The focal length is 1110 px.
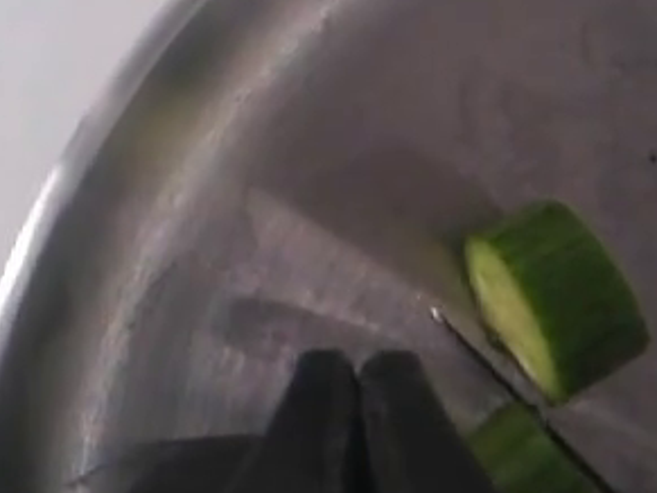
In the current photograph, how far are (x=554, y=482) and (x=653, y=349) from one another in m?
0.036

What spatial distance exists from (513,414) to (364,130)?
50 millimetres

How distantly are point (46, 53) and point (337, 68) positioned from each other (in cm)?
4.6

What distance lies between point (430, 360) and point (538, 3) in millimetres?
62

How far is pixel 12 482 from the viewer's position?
0.548 feet

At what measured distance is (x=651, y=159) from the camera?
0.616 feet

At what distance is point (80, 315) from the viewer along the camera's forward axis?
0.170 metres

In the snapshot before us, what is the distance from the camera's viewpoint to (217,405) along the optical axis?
0.174m

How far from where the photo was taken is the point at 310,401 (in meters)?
0.104

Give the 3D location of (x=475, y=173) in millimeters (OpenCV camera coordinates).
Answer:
(24, -12, 182)

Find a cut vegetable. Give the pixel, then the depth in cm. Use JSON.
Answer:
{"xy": [552, 297], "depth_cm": 16.0}

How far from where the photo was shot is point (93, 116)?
17.1 cm

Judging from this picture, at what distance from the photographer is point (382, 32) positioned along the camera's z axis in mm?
180

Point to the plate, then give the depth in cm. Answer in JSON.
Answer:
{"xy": [305, 30], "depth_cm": 17.8}

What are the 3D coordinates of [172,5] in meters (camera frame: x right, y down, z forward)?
(-0.025, -0.038, 0.174)

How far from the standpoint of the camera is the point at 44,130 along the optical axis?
0.170 meters
